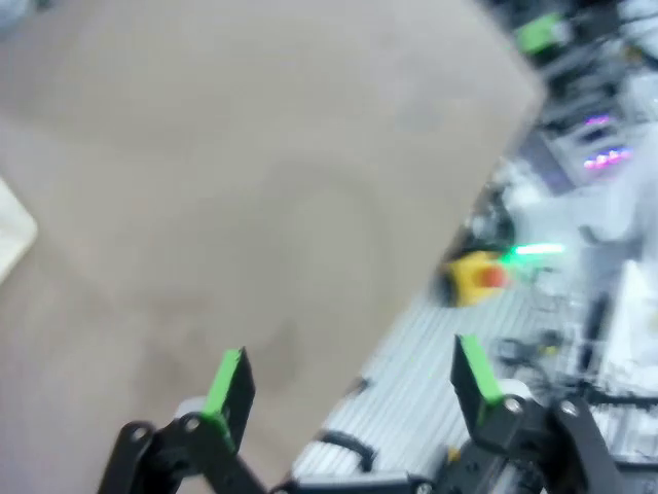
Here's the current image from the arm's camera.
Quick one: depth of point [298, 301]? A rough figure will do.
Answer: 38 centimeters
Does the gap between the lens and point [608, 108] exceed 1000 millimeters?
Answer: yes
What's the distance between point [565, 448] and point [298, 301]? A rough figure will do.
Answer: 32 centimeters
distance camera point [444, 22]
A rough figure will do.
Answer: 56 centimeters
